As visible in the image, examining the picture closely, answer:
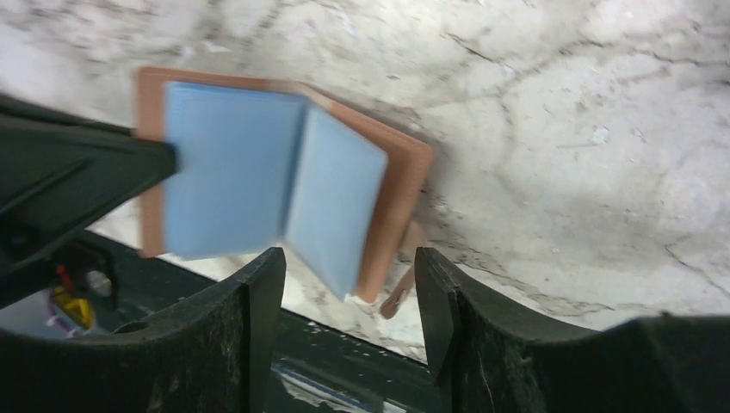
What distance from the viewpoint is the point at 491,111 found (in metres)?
0.173

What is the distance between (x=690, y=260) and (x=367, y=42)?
17.9cm

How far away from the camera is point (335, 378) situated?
0.286 meters

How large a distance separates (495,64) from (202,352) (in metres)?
0.158

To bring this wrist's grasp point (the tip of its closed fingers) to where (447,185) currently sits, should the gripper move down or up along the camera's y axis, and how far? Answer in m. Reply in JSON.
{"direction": "up", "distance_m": 0.031}

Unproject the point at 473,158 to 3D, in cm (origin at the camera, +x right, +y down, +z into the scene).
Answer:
(5.2, -2.5, 18.4)

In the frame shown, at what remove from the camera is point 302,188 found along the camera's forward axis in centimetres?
20.4

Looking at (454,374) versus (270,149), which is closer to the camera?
(454,374)

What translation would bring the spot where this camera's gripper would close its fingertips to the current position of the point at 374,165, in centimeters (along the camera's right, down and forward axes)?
(0.9, -3.7, 1.4)

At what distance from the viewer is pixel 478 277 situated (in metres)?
0.207

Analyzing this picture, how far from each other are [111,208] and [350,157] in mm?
112

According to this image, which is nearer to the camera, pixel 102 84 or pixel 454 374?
pixel 454 374

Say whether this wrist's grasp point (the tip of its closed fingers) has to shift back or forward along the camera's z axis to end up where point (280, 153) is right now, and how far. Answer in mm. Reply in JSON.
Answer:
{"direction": "forward", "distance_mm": 41}

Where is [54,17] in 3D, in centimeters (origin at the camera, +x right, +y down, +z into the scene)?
(-22.3, -13.6, 26.2)

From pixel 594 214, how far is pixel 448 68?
0.096m

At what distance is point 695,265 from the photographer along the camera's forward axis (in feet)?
0.535

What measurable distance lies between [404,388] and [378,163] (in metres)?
0.177

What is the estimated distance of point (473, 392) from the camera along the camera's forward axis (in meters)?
0.075

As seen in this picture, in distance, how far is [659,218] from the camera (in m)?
0.162

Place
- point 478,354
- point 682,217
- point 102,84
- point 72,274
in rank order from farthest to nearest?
point 72,274 > point 102,84 > point 682,217 > point 478,354

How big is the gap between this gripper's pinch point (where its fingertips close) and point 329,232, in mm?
48

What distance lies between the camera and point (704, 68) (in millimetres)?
138

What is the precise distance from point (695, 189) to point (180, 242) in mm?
240

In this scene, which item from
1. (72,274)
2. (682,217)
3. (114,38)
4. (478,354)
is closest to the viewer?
(478,354)

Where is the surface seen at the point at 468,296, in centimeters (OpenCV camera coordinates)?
(2.5, 2.2, 9.3)

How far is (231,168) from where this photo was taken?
18.5 cm

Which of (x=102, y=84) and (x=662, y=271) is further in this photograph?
(x=102, y=84)
